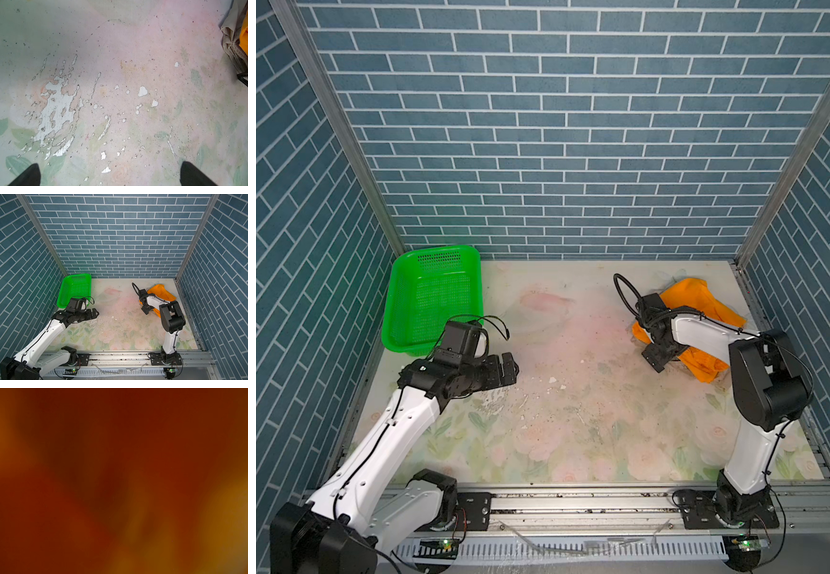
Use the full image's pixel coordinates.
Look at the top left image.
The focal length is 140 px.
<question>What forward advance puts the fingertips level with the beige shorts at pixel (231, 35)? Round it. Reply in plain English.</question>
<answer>The remaining forward travel before the fingers are even with the beige shorts at pixel (231, 35) is 0.30m.</answer>
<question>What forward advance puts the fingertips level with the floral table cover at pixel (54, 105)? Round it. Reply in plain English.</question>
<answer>The remaining forward travel before the fingers are even with the floral table cover at pixel (54, 105) is 0.11m.</answer>
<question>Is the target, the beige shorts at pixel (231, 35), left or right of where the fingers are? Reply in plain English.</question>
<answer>To line up with the beige shorts at pixel (231, 35), the gripper must shift right.</answer>
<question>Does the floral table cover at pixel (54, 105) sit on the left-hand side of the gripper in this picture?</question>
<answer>Yes</answer>
